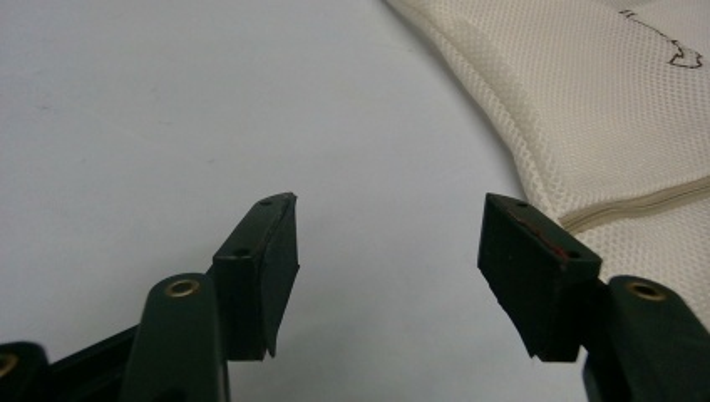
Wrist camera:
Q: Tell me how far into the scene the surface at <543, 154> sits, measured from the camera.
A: About 7.7 inches.
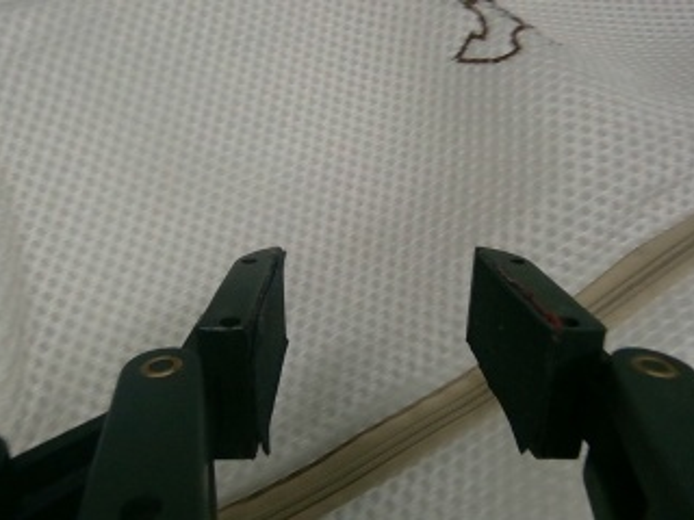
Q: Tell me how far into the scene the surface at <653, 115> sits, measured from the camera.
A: About 7.3 inches.
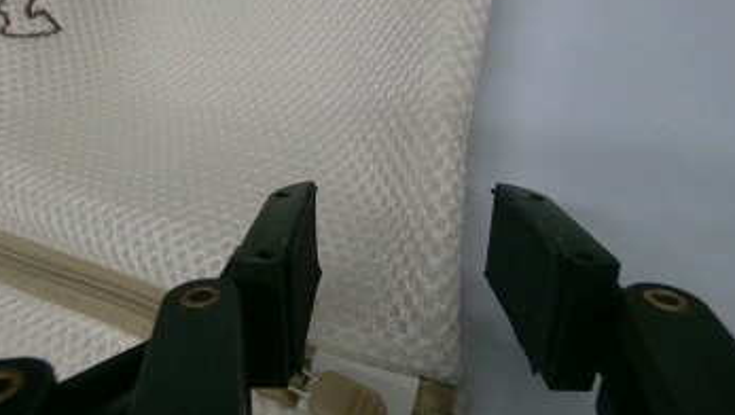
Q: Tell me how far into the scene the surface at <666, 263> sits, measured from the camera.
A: About 4.7 inches.
